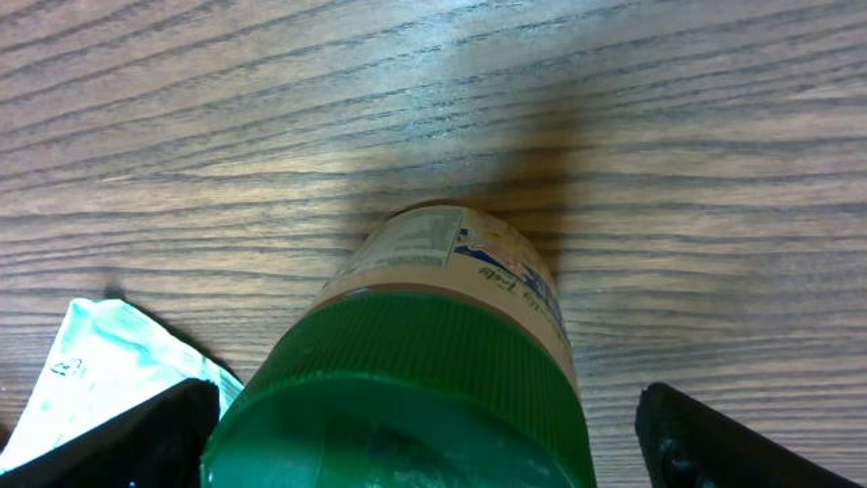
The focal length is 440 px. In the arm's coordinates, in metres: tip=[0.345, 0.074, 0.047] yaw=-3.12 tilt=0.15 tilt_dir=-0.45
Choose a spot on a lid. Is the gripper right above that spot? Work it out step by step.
Lid: at (405, 399)
Going straight down, the gripper lands at: (452, 290)
Offset right in the image: about -0.001 m
Offset up in the image: about 0.022 m (measured in the arm's xy plane; from this camera angle, the point appears below the landing spot)
Image right, in the arm's axes = (cos(yaw), sin(yaw)) = (cos(-3.12), sin(-3.12)) = (-1.000, -0.022)
Image up, in the arm's axes = (-sin(yaw), cos(yaw)) = (0.022, -1.000)
Move = offset right * image right + offset up * image up = -0.001 * (-1.000, -0.022) + 0.022 * (0.022, -1.000) = (0.001, -0.022) m
New position = tip + move = (0.345, 0.074) + (0.001, -0.022) = (0.346, 0.052) m
Distance to move = sqrt(0.001^2 + (-0.022)^2) = 0.022 m
Lined up (within 0.02 m)? 0.022 >= 0.02, so no
